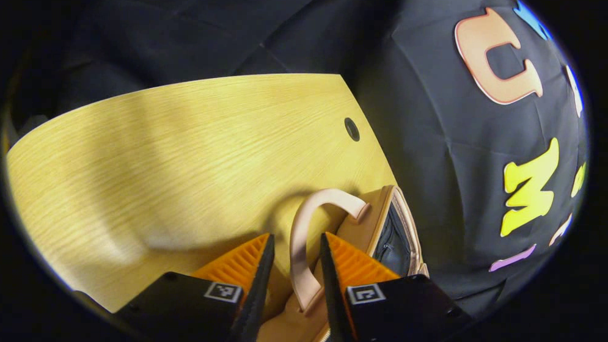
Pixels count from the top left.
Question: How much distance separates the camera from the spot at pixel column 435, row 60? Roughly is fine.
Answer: ~29 centimetres

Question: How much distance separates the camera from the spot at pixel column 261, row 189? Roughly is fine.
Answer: ~17 centimetres

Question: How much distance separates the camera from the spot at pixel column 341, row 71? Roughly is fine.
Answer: ~42 centimetres

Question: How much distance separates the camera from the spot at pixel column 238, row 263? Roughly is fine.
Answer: ~9 centimetres

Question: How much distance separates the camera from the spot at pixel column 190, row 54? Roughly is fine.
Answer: ~34 centimetres

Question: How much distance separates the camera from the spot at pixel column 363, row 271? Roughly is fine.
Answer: ~9 centimetres

